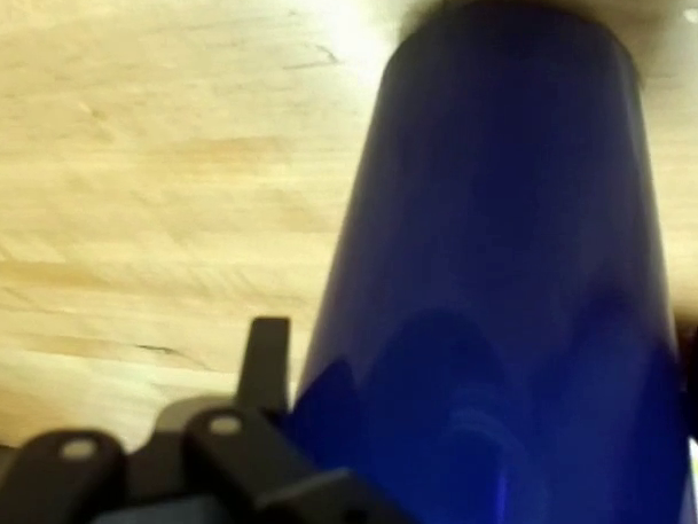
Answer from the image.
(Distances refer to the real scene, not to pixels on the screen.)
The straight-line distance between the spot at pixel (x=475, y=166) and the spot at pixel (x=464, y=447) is 0.056 m.
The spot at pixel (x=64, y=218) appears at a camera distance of 0.361 m.
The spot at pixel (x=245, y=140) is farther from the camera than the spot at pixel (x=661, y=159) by 0.050 m.
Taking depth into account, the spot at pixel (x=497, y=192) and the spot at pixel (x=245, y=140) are 0.138 m apart.
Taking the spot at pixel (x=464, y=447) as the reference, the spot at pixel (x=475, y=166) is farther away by 0.033 m.
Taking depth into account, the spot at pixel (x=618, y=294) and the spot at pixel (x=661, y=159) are 0.092 m apart.
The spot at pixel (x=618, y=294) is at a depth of 0.144 m.
